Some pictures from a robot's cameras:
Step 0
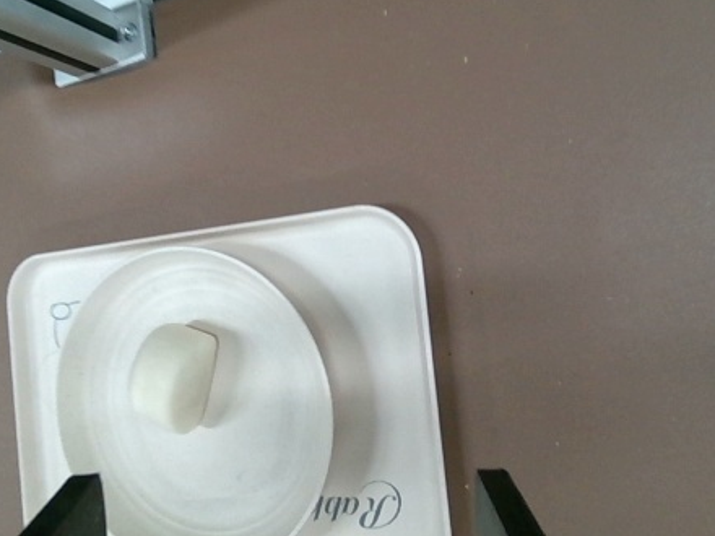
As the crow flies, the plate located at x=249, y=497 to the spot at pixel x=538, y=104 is two hundred eighty-seven millimetres.
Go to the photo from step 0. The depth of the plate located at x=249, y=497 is three hundred ninety millimetres.
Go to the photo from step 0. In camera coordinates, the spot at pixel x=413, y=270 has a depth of three hundred fifty-four millimetres.
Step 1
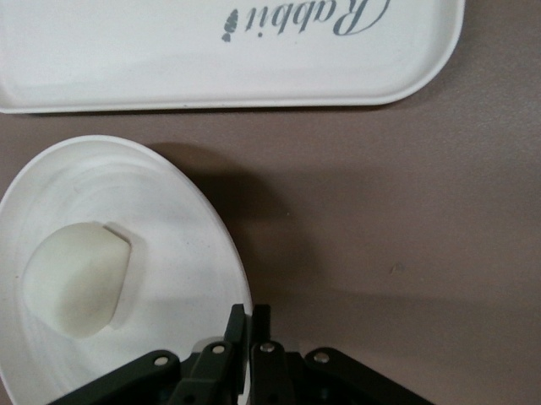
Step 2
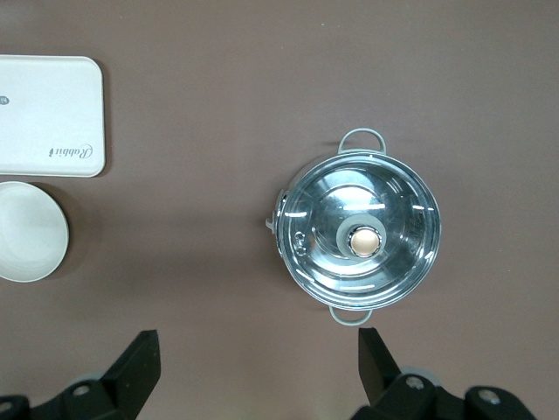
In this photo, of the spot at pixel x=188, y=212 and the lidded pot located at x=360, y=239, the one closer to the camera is the lidded pot located at x=360, y=239.
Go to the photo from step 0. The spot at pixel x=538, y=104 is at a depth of three hundred thirty-five millimetres.
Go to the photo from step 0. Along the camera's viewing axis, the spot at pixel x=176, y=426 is three hundred sixty-nine millimetres out.
